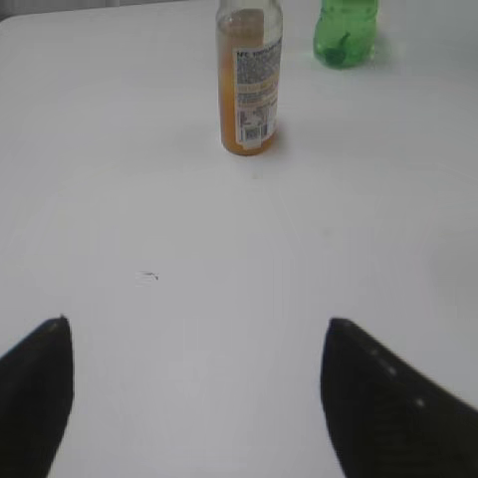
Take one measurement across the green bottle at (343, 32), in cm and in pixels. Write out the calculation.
Real size ≈ 6.2 cm
Edge pixels: (315, 31), (375, 35)
Size in pixels = √((375 - 315)² + (35 - 31)²) = 60 px
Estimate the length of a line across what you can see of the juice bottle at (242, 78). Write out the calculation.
Real size ≈ 5.3 cm
Edge pixels: (218, 78), (279, 78)
Size in pixels = 279 - 218 = 61 px
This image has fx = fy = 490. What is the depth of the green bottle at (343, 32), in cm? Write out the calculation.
Depth = focal length · real size / size in pixels = 490 · 6.2 / 60 = 50.6 cm
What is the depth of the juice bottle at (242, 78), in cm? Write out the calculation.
Depth = focal length · real size / size in pixels = 490 · 5.3 / 61 = 42.6 cm
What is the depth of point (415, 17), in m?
0.58
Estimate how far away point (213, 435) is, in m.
0.32
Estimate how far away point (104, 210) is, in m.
0.44
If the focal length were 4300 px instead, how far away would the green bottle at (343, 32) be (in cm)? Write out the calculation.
Depth = focal length · real size / size in pixels = 4300 · 6.2 / 60 = 444.3 cm
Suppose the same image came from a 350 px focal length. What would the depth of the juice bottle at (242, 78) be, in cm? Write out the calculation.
Depth = focal length · real size / size in pixels = 350 · 5.3 / 61 = 30.4 cm
